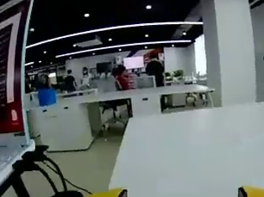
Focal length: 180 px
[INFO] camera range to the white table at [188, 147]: 60 centimetres.
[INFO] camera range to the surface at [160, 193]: 37 centimetres.
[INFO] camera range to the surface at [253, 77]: 248 centimetres.
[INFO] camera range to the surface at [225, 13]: 241 centimetres.
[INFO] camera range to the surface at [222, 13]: 242 centimetres.
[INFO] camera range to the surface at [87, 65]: 546 centimetres.
